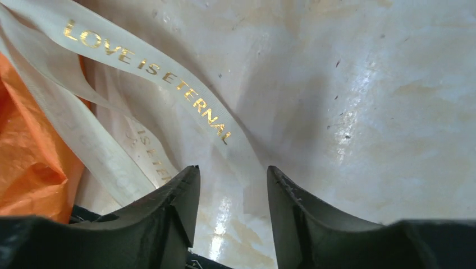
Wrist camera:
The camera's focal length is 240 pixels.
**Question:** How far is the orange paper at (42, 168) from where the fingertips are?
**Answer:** approx 5.3 inches

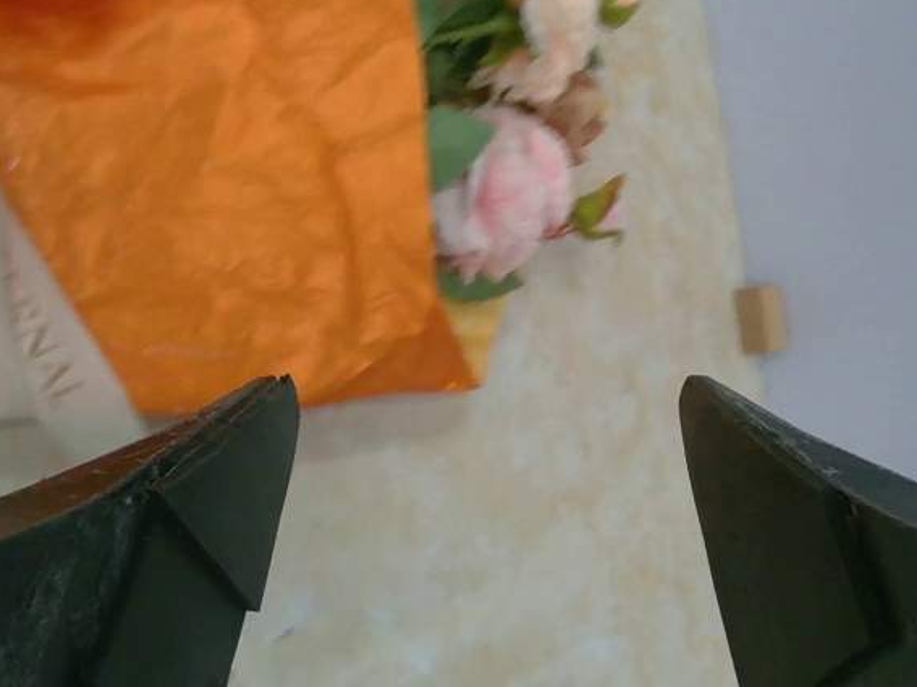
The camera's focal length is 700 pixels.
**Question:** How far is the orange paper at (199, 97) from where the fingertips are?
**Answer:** approx 7.0 inches

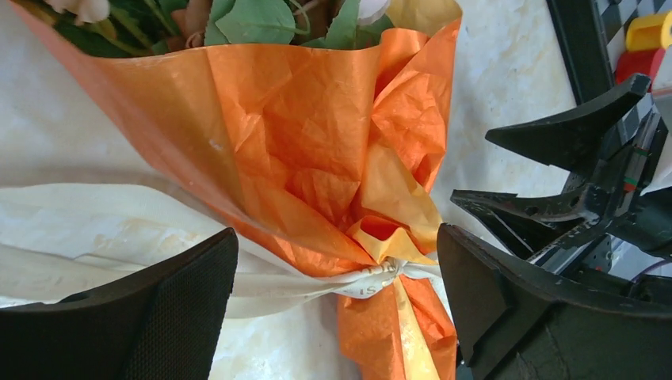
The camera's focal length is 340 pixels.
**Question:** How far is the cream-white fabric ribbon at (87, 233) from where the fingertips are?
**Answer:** approx 5.8 inches

